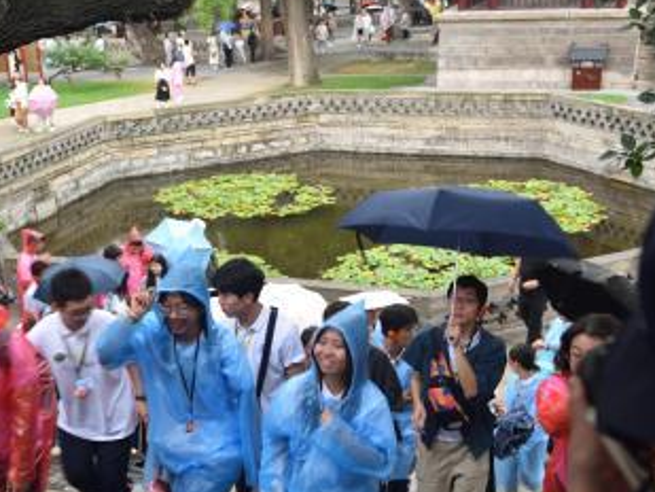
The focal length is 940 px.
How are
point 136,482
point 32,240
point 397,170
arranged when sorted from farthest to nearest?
point 397,170, point 32,240, point 136,482

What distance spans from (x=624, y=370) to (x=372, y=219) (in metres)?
5.19

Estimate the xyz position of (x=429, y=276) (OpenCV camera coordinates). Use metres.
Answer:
(1.50, 0.49, 14.54)

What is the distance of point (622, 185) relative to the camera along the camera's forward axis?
19297 mm

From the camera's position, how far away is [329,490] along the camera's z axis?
3530 mm

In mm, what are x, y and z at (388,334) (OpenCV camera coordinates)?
(308, 457, 4897)

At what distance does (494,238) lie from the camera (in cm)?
609

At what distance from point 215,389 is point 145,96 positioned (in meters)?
22.8

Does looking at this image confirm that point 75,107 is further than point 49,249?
Yes

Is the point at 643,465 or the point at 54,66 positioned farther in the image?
the point at 54,66

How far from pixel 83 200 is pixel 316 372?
16.2 m

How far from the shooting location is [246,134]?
71.1ft

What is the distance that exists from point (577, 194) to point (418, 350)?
1492 centimetres

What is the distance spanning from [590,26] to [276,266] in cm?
1224

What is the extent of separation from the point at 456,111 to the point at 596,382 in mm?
20810

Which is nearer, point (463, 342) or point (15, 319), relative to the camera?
point (463, 342)

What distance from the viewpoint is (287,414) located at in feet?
12.0

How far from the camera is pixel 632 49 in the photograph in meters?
23.8

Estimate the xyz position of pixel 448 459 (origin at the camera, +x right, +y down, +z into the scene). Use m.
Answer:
(0.56, 1.00, 4.45)

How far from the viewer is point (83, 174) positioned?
19083 mm

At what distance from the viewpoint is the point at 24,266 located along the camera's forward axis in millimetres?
8467

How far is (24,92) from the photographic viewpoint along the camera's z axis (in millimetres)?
20468

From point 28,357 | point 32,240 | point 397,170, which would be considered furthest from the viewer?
point 397,170
